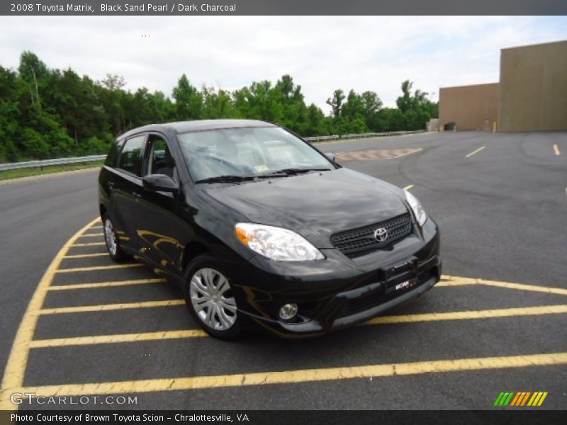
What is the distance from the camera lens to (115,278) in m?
5.13

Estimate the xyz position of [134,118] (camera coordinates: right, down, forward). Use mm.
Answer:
(-26333, -16575, 75312)

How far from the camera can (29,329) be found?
395 centimetres

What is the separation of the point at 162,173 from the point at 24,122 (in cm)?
5670

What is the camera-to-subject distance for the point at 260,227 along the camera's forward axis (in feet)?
10.4

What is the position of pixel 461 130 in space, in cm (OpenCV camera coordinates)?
(2492, -1145, 5966)

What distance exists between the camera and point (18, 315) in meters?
4.25

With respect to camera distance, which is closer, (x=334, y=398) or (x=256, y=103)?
(x=334, y=398)

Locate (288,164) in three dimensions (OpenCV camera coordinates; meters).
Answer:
(0.05, -0.49, 4.40)

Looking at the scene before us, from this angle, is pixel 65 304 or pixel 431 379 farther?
pixel 65 304

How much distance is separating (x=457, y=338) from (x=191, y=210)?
239cm

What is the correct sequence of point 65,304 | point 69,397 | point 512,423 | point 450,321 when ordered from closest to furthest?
point 512,423, point 69,397, point 450,321, point 65,304

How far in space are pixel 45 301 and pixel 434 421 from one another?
403 cm

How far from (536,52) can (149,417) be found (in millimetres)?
44389

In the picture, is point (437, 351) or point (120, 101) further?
point (120, 101)

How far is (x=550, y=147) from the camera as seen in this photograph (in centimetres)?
1953

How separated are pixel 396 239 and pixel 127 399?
2.28 metres

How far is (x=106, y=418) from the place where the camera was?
8.89ft

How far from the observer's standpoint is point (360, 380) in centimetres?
291

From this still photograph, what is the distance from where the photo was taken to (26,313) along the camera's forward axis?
4.29m

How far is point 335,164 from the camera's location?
4727mm

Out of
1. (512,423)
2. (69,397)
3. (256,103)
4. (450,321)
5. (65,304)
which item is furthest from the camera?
(256,103)

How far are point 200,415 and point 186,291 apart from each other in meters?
1.24
